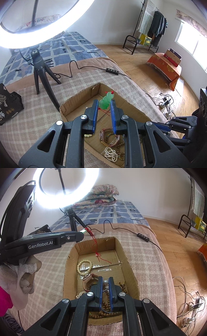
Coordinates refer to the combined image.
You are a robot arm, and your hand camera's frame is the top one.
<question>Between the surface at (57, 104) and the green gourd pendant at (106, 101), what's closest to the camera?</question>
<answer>green gourd pendant at (106, 101)</answer>
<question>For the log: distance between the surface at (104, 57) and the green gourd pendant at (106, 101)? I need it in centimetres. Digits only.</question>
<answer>51.1</answer>
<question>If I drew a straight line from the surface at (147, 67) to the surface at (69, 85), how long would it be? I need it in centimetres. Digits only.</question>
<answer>145.5</answer>
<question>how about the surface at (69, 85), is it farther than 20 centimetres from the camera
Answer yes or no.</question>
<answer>yes</answer>
